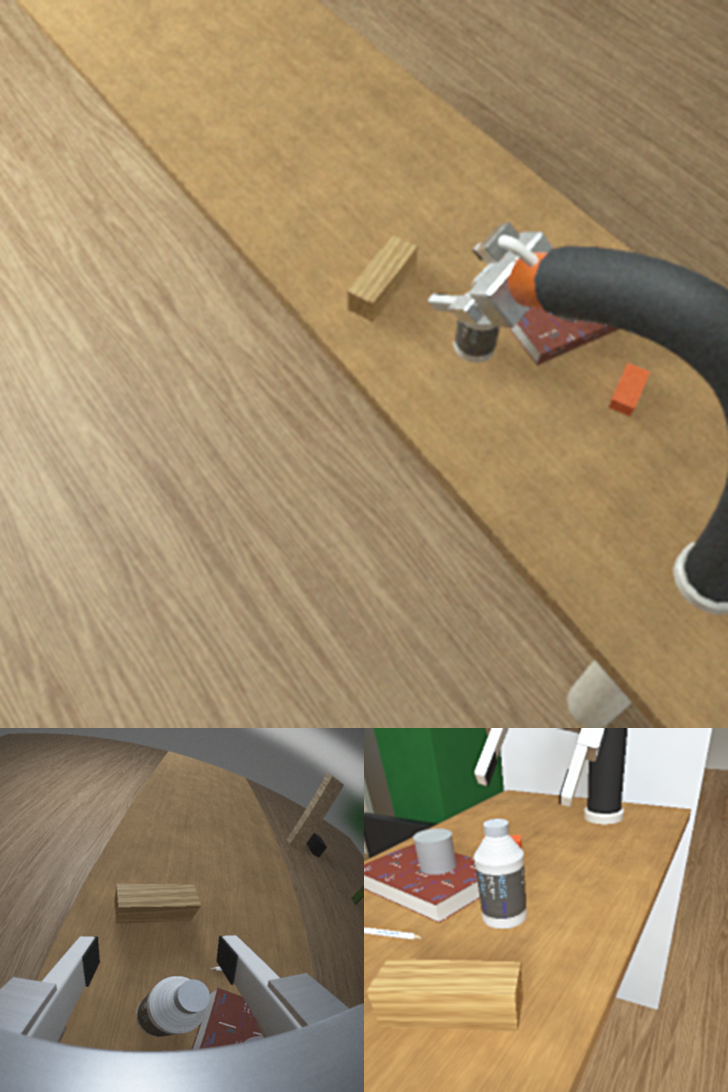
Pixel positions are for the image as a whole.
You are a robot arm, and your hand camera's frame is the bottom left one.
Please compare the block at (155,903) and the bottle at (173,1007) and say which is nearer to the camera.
the bottle
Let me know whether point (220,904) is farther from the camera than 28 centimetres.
yes
